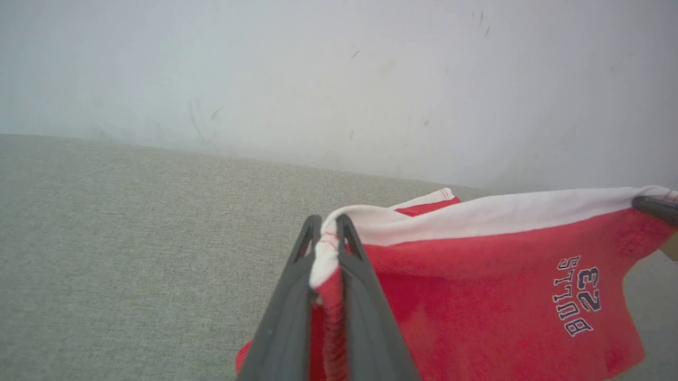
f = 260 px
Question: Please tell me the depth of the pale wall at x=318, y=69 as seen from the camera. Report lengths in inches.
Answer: roughly 15.5 in

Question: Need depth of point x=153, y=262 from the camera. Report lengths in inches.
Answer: roughly 7.5 in

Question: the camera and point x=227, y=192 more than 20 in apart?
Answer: nope

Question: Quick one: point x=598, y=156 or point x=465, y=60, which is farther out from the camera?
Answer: point x=598, y=156

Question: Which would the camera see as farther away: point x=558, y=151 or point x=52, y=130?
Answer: point x=558, y=151

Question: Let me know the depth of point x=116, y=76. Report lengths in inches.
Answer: roughly 15.0 in

